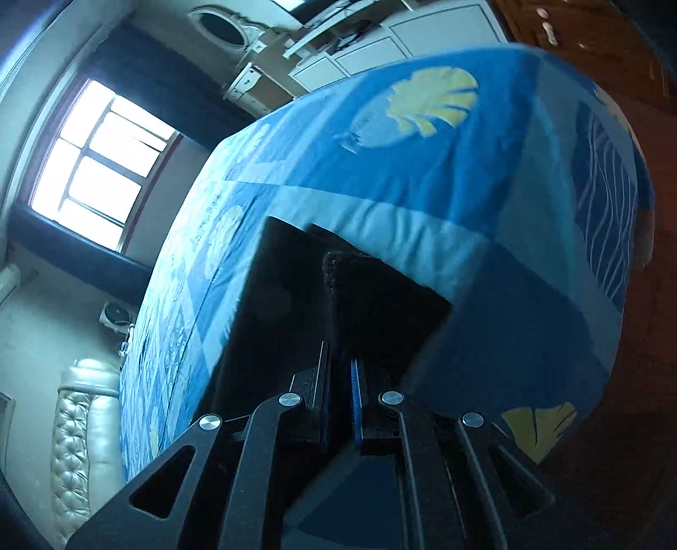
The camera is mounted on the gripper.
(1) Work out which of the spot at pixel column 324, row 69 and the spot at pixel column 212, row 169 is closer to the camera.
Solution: The spot at pixel column 212, row 169
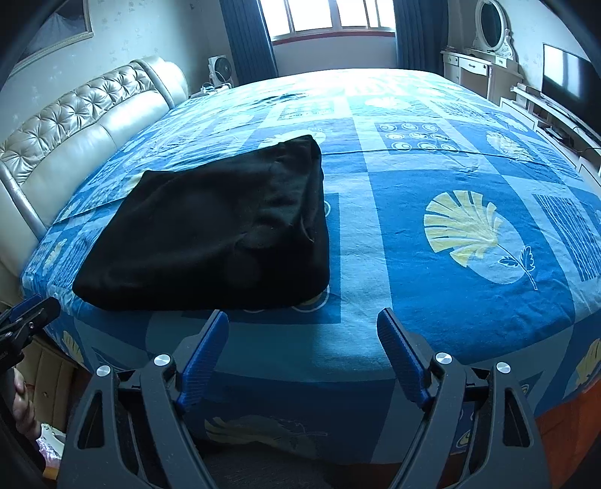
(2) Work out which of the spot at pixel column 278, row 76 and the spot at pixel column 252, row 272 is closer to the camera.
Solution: The spot at pixel column 252, row 272
